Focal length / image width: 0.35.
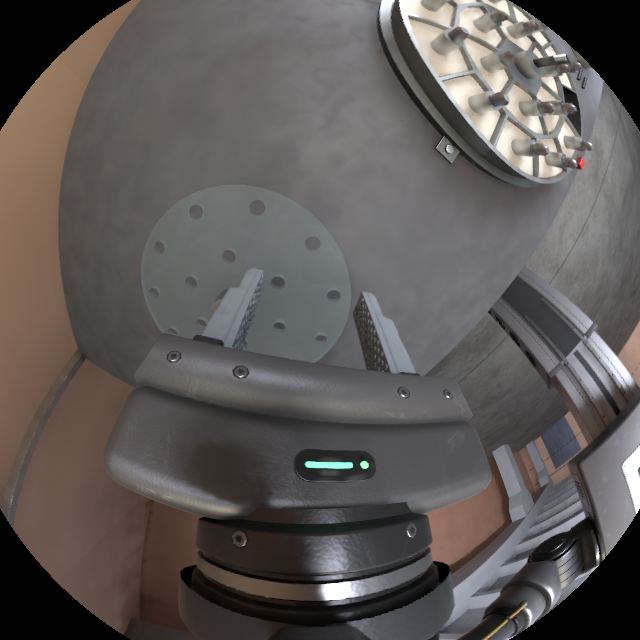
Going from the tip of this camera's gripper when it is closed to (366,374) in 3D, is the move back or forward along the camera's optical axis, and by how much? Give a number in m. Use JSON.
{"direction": "back", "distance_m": 0.082}

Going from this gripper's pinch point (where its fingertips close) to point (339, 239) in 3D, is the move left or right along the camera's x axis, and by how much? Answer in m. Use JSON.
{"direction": "right", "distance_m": 0.025}

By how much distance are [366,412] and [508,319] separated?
737 mm

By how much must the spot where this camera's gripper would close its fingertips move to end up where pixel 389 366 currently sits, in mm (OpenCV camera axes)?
(37, 39, -56)

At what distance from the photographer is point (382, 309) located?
25.9 centimetres

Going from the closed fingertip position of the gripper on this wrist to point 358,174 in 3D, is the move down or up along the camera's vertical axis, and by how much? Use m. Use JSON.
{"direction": "up", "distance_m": 0.113}

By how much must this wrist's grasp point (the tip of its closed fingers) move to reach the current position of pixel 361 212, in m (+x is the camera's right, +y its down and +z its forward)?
(0.046, -0.083, 0.041)

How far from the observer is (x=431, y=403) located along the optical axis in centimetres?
6.5

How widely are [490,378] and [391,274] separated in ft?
8.239

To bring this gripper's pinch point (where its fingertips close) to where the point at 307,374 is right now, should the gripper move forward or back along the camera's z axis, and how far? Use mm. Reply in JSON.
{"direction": "back", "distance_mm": 88}

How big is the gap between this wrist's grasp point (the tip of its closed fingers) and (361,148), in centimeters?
14.0

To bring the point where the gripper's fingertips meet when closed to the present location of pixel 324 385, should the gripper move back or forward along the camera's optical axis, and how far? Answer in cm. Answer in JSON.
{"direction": "back", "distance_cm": 9.0}

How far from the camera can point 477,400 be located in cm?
213.4

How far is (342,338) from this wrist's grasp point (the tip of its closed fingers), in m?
0.142

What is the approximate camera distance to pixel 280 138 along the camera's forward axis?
0.148 meters

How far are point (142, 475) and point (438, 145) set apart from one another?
273 mm

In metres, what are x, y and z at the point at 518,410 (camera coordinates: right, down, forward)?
(3.653, 1.665, 2.728)

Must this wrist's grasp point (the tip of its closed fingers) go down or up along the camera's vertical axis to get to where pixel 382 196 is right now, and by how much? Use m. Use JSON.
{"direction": "up", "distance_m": 0.098}

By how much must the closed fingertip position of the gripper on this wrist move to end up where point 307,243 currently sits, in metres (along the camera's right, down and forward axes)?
(-0.006, -0.056, 0.058)

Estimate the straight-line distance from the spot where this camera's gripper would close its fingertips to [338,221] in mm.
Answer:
91
